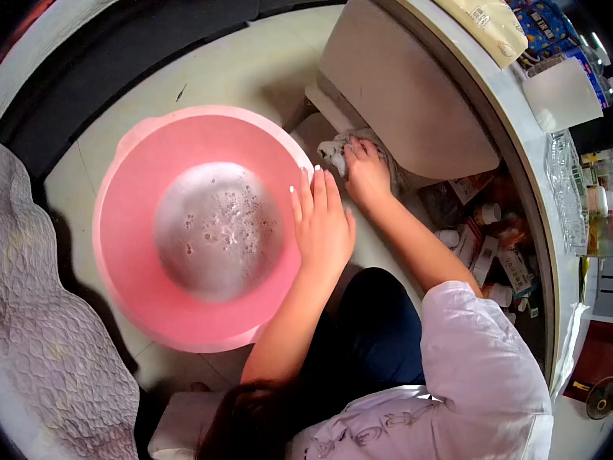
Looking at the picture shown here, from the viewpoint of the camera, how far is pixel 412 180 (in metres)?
0.387

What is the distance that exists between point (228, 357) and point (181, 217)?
35.9 centimetres

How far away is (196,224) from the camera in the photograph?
0.471 metres

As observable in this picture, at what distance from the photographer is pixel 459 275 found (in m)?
0.282

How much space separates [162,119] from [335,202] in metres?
0.304

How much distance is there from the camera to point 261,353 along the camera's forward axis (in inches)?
10.83

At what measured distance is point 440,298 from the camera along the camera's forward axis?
0.238 metres

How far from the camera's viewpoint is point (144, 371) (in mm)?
441

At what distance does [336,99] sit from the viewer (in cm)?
40.4

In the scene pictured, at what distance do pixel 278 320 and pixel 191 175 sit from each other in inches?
14.73

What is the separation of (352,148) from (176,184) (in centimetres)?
37.9

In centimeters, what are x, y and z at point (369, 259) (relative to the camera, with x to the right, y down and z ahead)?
(15.0, 7.0, 54.6)

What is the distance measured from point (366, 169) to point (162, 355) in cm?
63.4

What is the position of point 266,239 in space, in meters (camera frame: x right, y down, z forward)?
(-0.086, 0.020, 0.505)

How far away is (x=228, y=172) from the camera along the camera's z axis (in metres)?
0.494

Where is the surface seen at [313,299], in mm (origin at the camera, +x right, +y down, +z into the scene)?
(8, 86, 282)

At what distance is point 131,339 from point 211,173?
0.483 meters

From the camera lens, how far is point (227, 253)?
0.491m
